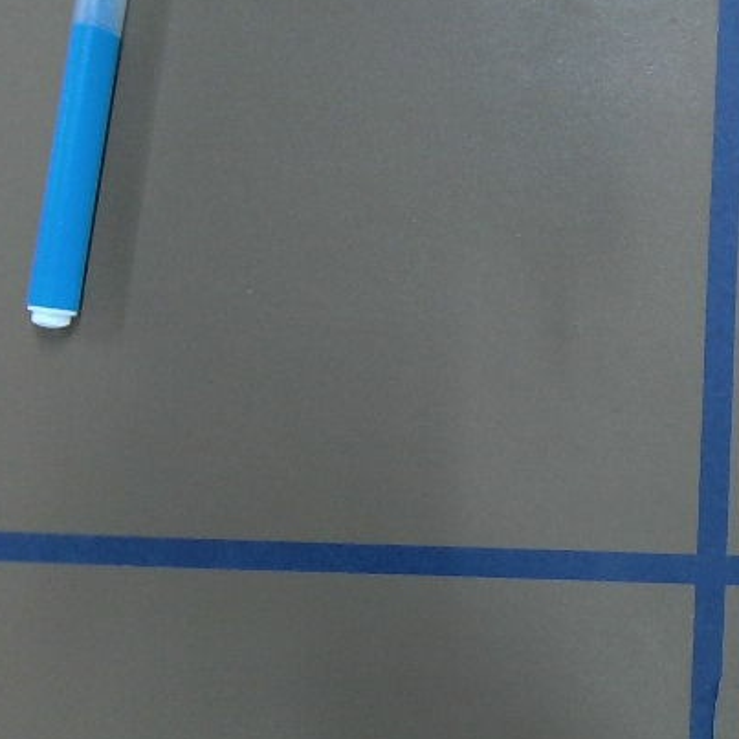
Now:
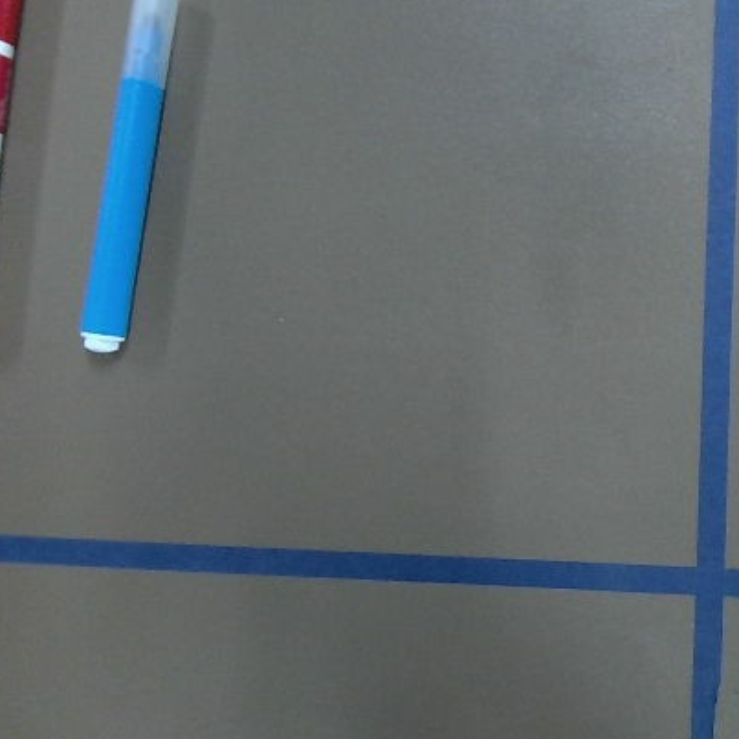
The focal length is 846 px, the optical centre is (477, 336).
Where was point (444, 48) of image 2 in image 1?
out of view
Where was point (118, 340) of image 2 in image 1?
[69, 314]
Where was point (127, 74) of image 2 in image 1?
[79, 19]
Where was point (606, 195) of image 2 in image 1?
[602, 156]
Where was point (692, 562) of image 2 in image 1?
[692, 549]
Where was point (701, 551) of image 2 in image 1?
[702, 537]
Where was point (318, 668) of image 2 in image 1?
[292, 666]
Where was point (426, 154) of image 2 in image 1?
[408, 111]
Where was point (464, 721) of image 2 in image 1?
[450, 720]
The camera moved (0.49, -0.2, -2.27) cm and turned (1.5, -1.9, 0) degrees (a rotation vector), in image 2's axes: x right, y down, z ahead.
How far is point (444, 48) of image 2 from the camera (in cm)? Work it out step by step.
Same point in image 1: out of view, so can't triangulate
Depth ~ 31.2 cm
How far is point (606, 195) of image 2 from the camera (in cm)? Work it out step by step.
Same point in image 1: (602, 156)
Lens distortion: small
Corrected for the turn = (602, 156) rotated by (-1.5, 1.9, 0) degrees = (630, 178)
Shift in x = 630 - 606 = 24 px
Pixels from centre = 630 - 477 = 153 px
Depth = (focal length * move right - pixels from centre * move ahead) / shift = (846 * 0.49 - 153 * (-2.27)) / 24 = (414.54 - (-347.31)) / 24 = 761.85 / 24 = 31.7 cm
